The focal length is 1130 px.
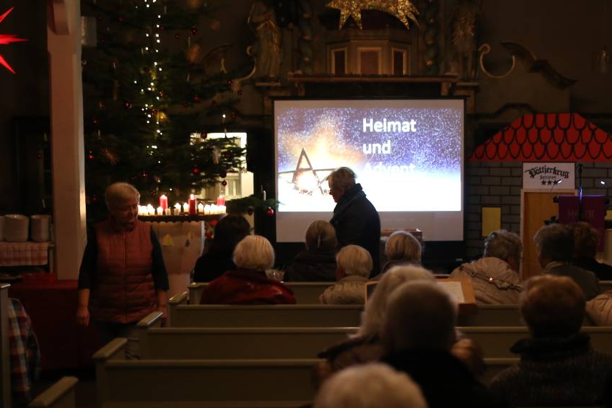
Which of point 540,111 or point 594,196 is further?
point 540,111

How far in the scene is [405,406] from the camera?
65.3 inches

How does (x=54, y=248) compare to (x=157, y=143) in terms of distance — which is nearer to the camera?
(x=54, y=248)

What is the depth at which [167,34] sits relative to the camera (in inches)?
568

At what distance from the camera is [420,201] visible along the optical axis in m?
13.9

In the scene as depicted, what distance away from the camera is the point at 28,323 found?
22.9 feet

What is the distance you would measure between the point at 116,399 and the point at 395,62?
10376 mm

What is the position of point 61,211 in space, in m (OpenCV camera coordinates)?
(-1.92, 0.06, 9.10)

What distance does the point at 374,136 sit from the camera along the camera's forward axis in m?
14.0

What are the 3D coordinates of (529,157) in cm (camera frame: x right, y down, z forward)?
(262, -55, 1320)

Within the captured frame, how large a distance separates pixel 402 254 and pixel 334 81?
28.7ft

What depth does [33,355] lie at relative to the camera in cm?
715

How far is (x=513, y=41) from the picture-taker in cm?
1480

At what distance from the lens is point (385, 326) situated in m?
2.70

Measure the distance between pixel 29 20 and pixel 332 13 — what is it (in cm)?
383

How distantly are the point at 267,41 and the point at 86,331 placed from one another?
709 centimetres

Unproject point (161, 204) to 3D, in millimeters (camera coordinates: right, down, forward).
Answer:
(-1387, 4, 11087)

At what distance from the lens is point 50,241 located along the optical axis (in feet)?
33.7

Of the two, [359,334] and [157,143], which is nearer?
[359,334]

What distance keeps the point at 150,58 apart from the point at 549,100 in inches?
209

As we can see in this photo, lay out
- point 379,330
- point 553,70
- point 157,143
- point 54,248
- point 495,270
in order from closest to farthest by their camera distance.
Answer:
point 379,330, point 495,270, point 54,248, point 157,143, point 553,70

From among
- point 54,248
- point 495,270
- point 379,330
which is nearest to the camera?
point 379,330

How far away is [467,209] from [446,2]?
2740mm
